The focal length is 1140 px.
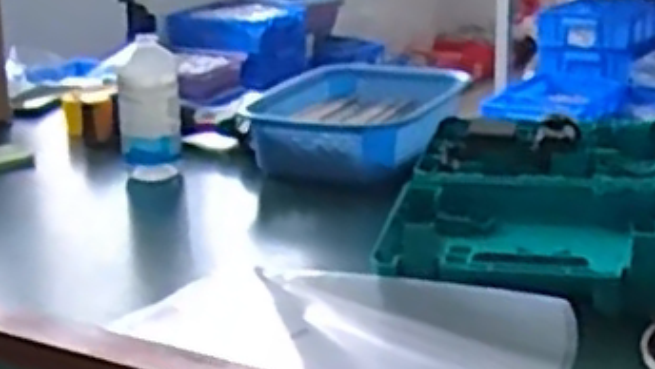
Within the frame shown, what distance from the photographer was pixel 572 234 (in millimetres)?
1001

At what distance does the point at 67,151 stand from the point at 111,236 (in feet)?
0.425

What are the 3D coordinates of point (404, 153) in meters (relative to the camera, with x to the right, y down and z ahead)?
(0.080, -0.033, 1.208)

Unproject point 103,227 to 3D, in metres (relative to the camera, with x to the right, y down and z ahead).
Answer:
(-0.284, 0.054, 1.424)

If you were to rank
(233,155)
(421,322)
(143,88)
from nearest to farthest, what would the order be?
(421,322) → (143,88) → (233,155)

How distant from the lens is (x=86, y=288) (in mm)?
1430

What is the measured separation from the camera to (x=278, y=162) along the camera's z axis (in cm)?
123.9

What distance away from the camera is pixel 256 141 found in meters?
1.272

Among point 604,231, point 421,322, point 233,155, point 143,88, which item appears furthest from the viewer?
point 233,155

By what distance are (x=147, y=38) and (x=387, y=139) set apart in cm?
27.6

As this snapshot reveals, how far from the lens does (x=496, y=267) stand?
901 millimetres

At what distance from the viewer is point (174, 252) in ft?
4.126

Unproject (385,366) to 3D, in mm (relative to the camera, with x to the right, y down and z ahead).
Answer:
(41, 130, 817)

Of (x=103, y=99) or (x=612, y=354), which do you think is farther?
(x=103, y=99)

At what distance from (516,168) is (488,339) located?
343mm

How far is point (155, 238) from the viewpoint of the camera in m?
1.258

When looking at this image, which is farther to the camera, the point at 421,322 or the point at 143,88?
the point at 143,88

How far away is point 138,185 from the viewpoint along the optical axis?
4.100 ft

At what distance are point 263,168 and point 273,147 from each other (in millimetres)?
27

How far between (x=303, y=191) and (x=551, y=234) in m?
0.316

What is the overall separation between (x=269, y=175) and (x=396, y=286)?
1.239ft

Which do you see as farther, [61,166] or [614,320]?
[61,166]

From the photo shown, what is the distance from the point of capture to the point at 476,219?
105.7cm
